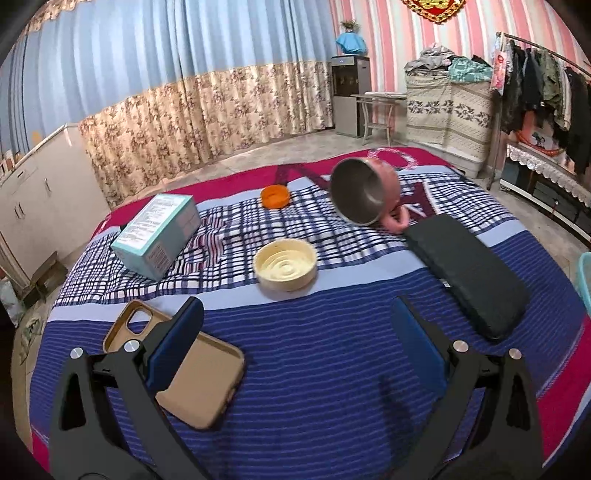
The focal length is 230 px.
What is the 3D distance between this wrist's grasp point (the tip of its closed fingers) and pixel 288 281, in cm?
6.1

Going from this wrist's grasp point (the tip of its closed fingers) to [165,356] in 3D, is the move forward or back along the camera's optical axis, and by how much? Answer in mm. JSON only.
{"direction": "back", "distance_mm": 65}

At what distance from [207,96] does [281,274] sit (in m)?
2.215

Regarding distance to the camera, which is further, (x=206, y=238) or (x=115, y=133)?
(x=115, y=133)

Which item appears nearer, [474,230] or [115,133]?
[474,230]

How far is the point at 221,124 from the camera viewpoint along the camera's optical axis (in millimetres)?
2014

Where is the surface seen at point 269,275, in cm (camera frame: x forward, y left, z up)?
(21.0, 2.4, -3.7)

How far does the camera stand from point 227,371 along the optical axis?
14.1 cm

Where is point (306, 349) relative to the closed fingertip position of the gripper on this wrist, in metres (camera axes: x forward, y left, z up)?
(0.023, -0.009, -0.050)

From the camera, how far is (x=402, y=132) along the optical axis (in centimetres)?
207.5

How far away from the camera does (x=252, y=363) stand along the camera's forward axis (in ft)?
0.483

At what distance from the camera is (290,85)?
2.170 metres

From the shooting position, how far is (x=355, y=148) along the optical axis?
2.085 meters

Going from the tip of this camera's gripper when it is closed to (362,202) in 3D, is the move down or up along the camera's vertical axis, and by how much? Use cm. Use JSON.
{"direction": "up", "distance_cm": 7.3}

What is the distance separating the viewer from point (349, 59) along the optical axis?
1.920 metres

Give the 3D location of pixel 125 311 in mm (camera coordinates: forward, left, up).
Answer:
(179, 177, -80)

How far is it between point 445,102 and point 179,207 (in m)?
1.968

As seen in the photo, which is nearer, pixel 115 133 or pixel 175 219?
pixel 175 219

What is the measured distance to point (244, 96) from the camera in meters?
1.994

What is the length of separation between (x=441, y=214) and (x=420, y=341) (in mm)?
211

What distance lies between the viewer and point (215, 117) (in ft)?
6.363

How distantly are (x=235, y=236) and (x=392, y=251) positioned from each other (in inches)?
6.74

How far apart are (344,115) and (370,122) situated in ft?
1.065

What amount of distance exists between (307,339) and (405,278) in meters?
0.105

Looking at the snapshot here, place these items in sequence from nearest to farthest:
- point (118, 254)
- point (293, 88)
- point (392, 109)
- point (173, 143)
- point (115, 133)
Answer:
point (118, 254) < point (115, 133) < point (173, 143) < point (392, 109) < point (293, 88)

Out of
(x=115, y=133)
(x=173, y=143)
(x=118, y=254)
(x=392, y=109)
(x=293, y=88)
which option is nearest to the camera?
(x=118, y=254)

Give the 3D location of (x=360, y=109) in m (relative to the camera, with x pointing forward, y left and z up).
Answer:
(2.229, -0.739, 1.426)
